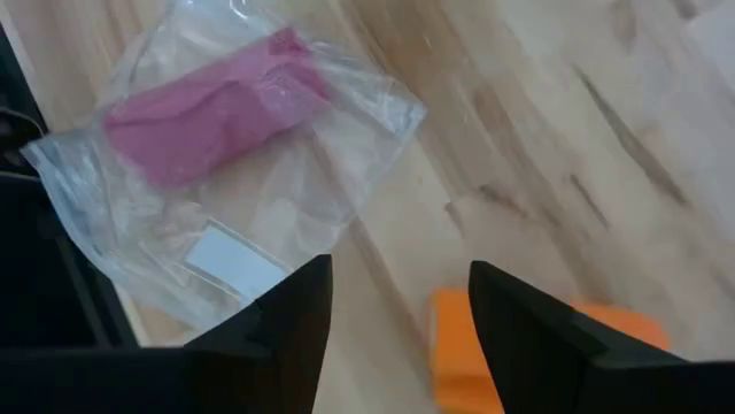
**Question:** In the camera image, which way should you move to go from the orange block at (457, 345) toward the pink roll at (218, 105), left or right?
**Answer:** Left

**Question:** Would moving the orange block at (457, 345) a bit to the left, as the camera sees it, bring it sideways closer to the pink roll at (218, 105)?
**Answer:** Yes

